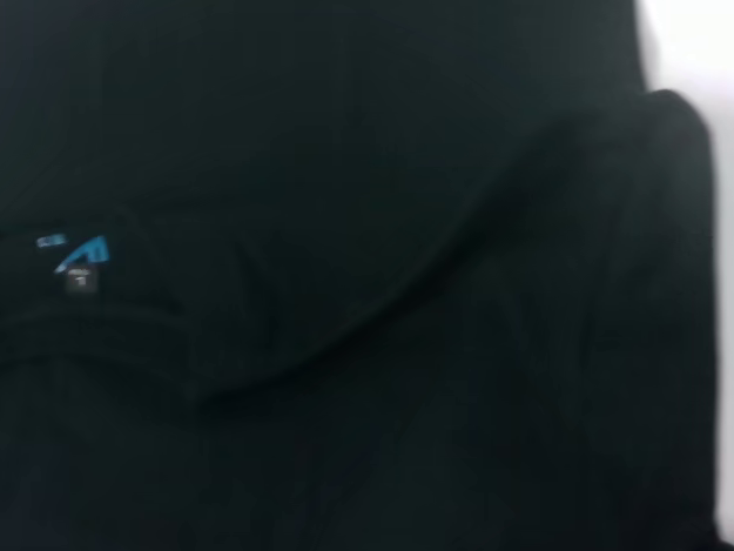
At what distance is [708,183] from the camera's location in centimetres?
22.9

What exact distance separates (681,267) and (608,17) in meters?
0.101

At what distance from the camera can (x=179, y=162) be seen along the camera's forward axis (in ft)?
1.088

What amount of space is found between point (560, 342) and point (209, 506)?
0.463 feet

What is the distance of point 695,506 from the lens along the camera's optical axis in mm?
199

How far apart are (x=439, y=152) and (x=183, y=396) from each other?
5.51 inches

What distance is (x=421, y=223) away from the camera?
263 mm

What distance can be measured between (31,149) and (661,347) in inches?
12.85

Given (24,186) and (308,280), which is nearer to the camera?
(308,280)

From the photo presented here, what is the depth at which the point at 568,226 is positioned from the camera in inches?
9.52

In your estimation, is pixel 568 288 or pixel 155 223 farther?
pixel 155 223

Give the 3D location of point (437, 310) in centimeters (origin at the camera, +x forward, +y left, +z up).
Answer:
(25.0, -2.5, -1.2)

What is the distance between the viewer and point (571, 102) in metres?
0.256

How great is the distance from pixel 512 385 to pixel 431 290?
0.147 ft

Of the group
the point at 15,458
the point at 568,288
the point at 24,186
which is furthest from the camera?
the point at 24,186

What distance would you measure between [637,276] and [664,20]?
0.098 meters

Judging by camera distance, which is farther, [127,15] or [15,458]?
[127,15]

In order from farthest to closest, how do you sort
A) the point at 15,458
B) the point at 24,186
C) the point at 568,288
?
the point at 24,186 → the point at 15,458 → the point at 568,288

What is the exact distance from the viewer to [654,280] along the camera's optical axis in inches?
8.83

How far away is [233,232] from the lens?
0.996 ft

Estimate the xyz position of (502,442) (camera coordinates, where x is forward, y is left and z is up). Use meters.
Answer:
(0.226, -0.043, -0.053)

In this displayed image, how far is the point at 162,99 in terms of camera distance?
13.82 inches

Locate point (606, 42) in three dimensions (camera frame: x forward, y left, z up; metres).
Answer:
(0.259, -0.087, 0.084)
